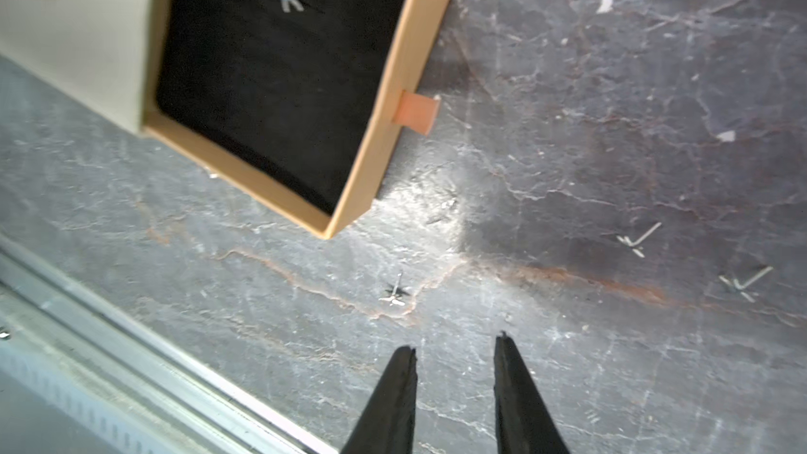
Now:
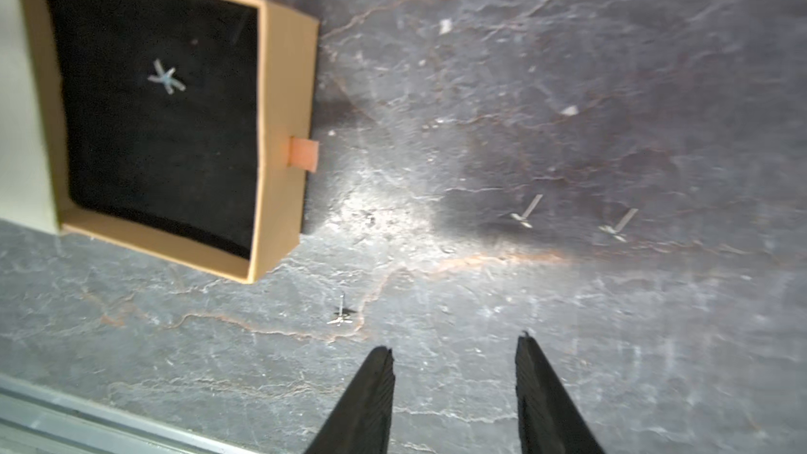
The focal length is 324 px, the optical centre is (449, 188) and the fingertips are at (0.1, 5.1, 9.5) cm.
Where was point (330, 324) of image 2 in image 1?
[378, 301]
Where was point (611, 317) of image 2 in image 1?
[699, 378]
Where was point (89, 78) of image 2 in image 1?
out of view
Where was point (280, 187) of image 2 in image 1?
[380, 143]
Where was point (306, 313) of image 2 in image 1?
[355, 282]
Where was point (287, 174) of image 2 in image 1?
[388, 130]
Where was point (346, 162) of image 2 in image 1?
[444, 133]
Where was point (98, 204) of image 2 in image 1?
[182, 114]
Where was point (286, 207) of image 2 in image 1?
[376, 166]
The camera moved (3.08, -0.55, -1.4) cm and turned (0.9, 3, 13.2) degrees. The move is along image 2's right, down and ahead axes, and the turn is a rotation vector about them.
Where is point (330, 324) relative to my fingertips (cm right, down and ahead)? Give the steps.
In image 1: (378, 301)
Lens distortion: small
Without the rotation = (378, 301) rotated by (-0.9, -3, -13.2) degrees = (389, 323)
Shift in x = 389 − 330 = 59 px
Pixels from centre = 389 − 449 = -60 px
Depth = (focal length × move right − pixels from centre × move ahead) ÷ shift = (324 × 3.08 − (-60) × (-1.4)) ÷ 59 = (997.92 − 84) ÷ 59 = 913.92 ÷ 59 = 15.5 cm
Right of the camera ≈ -5.7 cm
Down from the camera ≈ 6.1 cm
Offset = (right, down, depth) − fingertips = (-5.7, 6.1, 15.5) − (0.1, 5.1, 9.5) = (-5.8, 1.0, 6.0) cm
If I closed now, would that point be between the fingertips? no
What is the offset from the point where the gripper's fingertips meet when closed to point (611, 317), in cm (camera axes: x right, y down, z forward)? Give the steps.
In image 1: (699, 378)
Lens distortion: small
Without the rotation = (699, 378) rotated by (-0.9, -3, -13.2) degrees = (710, 319)
Shift in x = 710 − 611 = 99 px
Pixels from centre = 710 − 449 = 261 px
Depth = (focal length × move right − pixels from centre × move ahead) ÷ shift = (324 × 3.08 − 261 × (-1.4)) ÷ 99 = (997.92 − (-365.4)) ÷ 99 = 1363.32 ÷ 99 = 13.8 cm
Right of the camera ≈ 7.0 cm
Down from the camera ≈ 5.1 cm
Offset = (right, down, depth) − fingertips = (7.0, 5.1, 13.8) − (0.1, 5.1, 9.5) = (6.9, 0.0, 4.3) cm
If I closed now, would that point be between the fingertips? no
